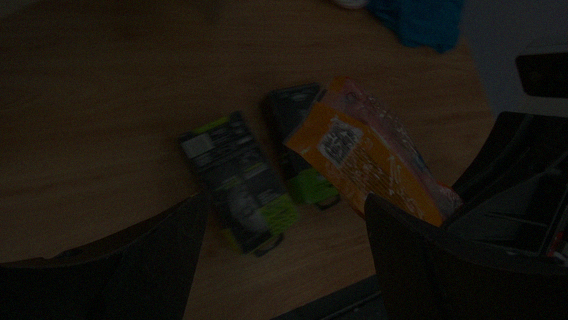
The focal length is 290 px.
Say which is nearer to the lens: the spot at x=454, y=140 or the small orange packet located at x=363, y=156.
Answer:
The small orange packet located at x=363, y=156 sits closer.
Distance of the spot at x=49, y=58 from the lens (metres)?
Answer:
Its depth is about 0.385 metres.
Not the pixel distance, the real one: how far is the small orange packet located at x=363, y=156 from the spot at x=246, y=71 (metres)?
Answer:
Looks like 0.364 metres.
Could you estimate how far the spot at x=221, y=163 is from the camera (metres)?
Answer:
The spot at x=221, y=163 sits about 0.388 metres away.
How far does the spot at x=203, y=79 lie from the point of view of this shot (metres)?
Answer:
Approximately 0.462 metres.
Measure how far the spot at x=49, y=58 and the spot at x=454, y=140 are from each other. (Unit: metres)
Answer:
The distance is about 0.764 metres.
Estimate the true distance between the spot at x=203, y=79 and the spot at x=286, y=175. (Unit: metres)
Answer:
It's about 0.204 metres.
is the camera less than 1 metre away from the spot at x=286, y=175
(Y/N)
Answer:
Y
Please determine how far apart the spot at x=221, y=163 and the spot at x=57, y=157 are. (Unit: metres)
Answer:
0.206 metres or so.
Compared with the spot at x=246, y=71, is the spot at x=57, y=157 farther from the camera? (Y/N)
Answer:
N
